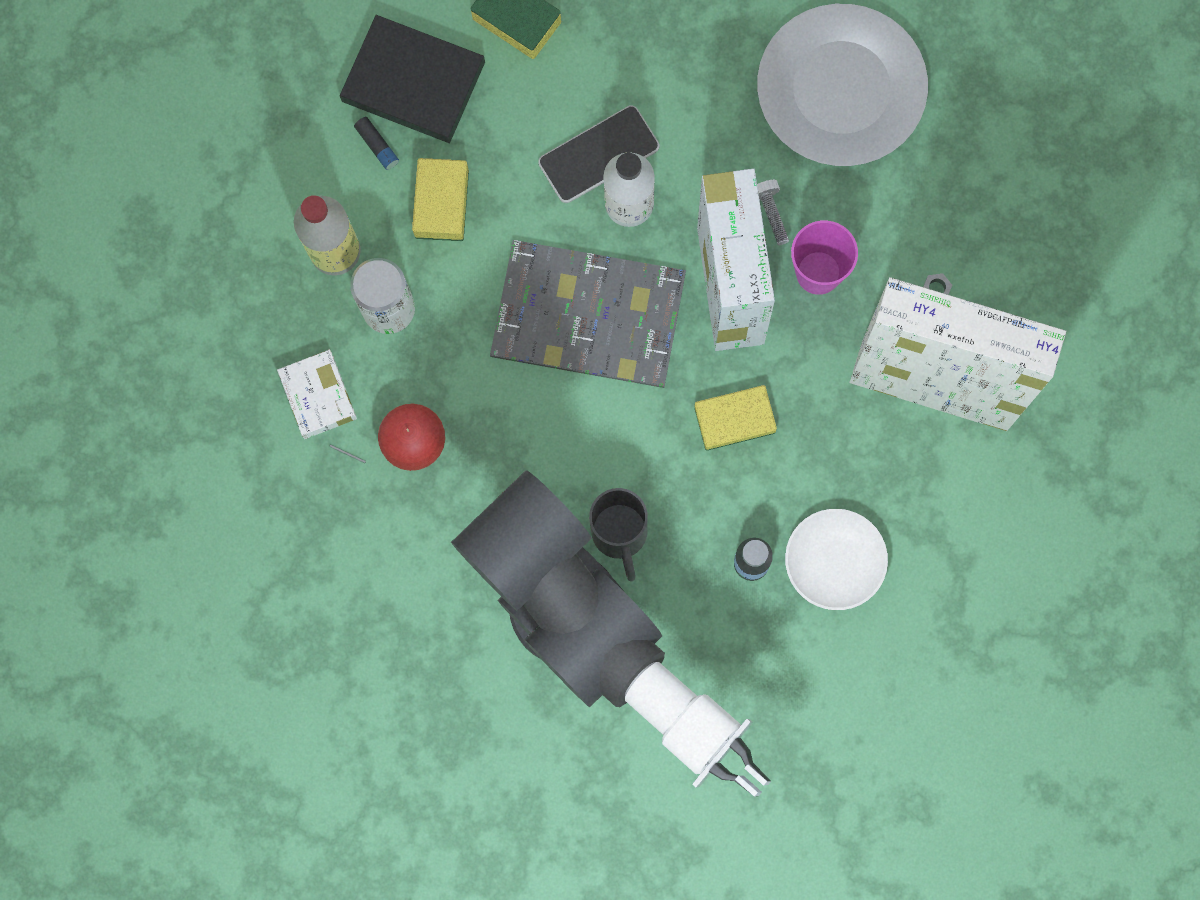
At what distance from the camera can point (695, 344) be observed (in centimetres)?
273.4

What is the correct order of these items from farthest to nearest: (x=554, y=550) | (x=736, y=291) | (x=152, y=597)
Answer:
(x=152, y=597) → (x=736, y=291) → (x=554, y=550)

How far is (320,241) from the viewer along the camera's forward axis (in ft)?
8.612

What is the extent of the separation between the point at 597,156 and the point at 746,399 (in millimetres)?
365

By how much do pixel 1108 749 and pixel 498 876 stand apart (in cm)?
74.2

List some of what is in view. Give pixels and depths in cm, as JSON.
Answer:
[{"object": "box", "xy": [735, 259], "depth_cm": 252.4}, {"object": "can", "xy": [382, 295], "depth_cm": 262.7}]

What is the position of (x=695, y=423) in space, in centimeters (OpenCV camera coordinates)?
(11.7, -3.3, 271.6)

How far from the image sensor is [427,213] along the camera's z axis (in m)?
2.734

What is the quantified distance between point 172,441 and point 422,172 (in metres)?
0.454

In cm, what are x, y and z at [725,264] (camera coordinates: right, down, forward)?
(14.3, -21.2, 252.4)

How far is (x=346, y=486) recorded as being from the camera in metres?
2.710

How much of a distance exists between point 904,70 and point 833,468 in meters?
0.516

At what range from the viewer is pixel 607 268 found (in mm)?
2744

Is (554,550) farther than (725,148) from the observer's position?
No

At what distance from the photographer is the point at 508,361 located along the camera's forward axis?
2.735 metres

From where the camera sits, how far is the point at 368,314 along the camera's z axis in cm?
265.5

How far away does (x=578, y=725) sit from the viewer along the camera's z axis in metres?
2.651

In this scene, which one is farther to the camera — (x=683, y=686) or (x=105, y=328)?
(x=105, y=328)
